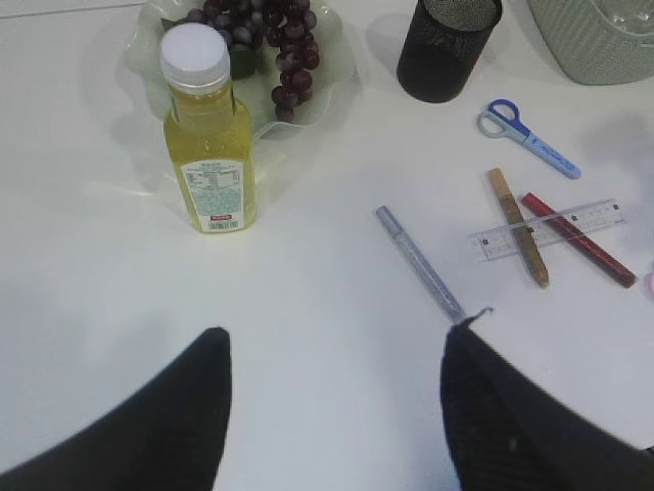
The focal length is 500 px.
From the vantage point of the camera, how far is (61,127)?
1.604 feet

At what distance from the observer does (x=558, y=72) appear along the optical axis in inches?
23.55

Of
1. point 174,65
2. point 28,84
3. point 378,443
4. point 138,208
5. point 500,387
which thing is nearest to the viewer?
point 500,387

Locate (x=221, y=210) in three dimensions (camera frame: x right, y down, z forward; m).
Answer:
(-0.088, -0.016, 0.415)

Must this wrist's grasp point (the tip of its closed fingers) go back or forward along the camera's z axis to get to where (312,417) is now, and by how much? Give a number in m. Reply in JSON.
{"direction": "forward", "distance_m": 0.286}

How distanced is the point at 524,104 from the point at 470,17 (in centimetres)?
13.4

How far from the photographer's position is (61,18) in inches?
21.39

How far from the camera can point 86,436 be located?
7.5 cm

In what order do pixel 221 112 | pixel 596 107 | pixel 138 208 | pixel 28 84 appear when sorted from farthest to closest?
1. pixel 596 107
2. pixel 28 84
3. pixel 138 208
4. pixel 221 112

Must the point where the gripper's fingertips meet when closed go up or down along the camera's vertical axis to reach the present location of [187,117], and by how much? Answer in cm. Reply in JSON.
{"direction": "up", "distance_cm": 10.3}

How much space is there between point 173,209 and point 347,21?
0.31 m

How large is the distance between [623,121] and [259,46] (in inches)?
16.41

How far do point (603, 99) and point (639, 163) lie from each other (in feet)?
0.29

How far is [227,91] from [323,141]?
8.23 inches

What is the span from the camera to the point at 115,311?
0.42 meters

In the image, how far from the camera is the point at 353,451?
15.76 inches

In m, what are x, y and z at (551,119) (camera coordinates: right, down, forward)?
(0.250, -0.123, 0.568)

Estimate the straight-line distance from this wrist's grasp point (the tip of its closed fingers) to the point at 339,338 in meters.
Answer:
0.32

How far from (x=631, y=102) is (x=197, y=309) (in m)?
0.54

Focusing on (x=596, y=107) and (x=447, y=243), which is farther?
(x=596, y=107)

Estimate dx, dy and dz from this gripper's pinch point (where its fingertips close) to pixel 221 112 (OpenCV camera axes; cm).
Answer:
(-7.1, -10.7, 20.4)

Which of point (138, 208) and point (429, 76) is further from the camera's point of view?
point (429, 76)

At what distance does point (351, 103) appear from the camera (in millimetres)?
544

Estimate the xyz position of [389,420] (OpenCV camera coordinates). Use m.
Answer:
(0.051, 0.157, 0.414)

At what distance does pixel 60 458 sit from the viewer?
0.226 ft

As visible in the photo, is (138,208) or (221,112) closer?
(221,112)

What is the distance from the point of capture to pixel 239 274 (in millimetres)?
449
